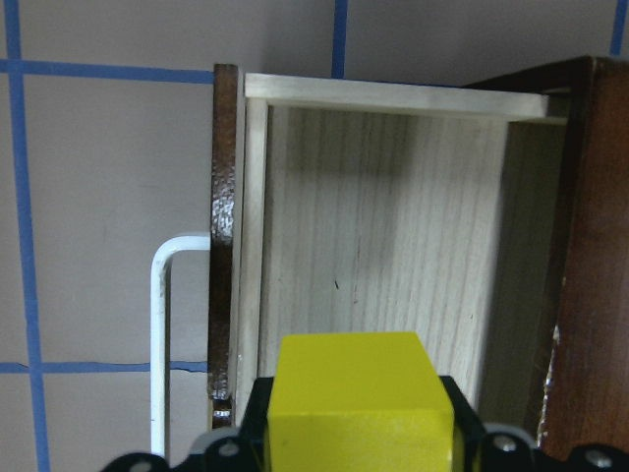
The surface at <568, 451> is less than 100 mm from camera, true?

no

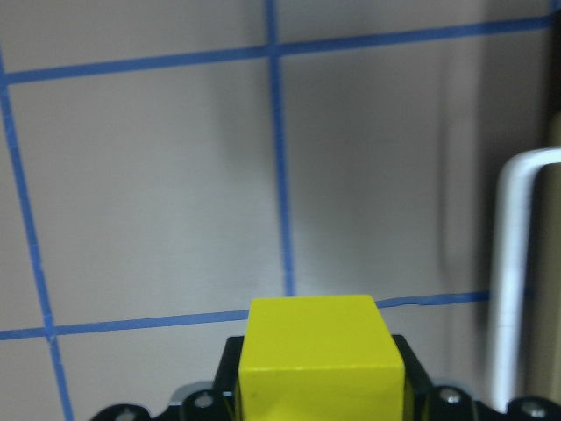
The surface at <346, 198> is less than 300 mm from camera, true?

no

